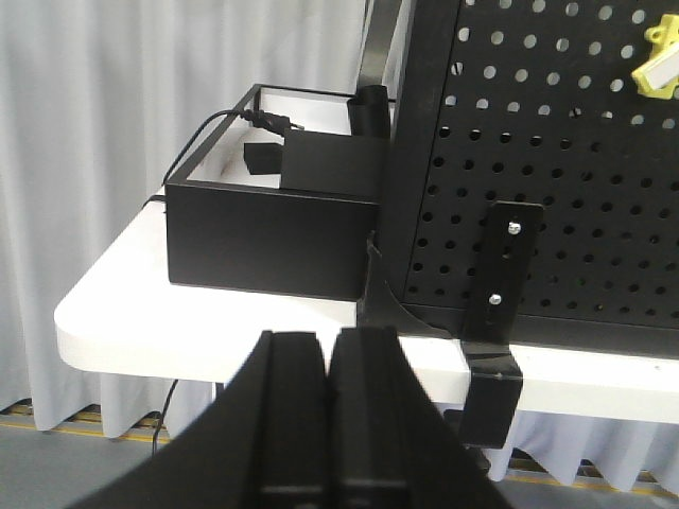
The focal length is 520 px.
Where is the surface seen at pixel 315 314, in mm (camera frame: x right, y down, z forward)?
(-7, 53, 333)

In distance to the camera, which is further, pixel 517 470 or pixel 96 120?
pixel 517 470

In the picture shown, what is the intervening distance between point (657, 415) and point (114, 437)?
1244 mm

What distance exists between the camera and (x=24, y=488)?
1.129 m

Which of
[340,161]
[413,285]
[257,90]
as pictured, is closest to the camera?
[413,285]

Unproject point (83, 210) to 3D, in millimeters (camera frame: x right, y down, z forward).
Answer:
(-489, -43, 1055)

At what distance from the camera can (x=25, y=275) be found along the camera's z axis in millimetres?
1095

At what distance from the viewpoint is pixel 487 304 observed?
11.99 inches

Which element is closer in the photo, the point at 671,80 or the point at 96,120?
the point at 671,80

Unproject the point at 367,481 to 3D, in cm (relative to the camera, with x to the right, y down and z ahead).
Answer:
(0.5, 3.2, 6.8)

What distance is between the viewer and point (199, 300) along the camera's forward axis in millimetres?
334

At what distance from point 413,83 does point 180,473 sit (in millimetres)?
227

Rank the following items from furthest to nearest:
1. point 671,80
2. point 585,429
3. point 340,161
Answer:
1. point 585,429
2. point 340,161
3. point 671,80

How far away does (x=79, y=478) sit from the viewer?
3.829ft

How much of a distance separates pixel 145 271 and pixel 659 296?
320mm

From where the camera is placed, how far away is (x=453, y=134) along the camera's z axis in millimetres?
268

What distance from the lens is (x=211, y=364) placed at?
29.9cm

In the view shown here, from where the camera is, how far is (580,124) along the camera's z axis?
10.43 inches

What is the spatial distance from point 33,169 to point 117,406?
0.576 m

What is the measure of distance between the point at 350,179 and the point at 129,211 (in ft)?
2.831

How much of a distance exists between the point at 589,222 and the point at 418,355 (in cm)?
12.1

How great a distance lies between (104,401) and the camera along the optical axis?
1.225 meters
